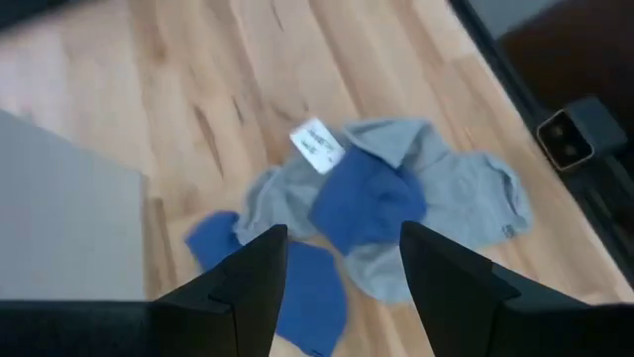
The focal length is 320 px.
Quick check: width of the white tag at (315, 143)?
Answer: Approximately 0.033 m.
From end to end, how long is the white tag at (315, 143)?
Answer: Approximately 0.052 m.
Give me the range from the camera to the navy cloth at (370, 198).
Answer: Approximately 0.274 m.
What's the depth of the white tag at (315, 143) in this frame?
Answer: Approximately 0.309 m.
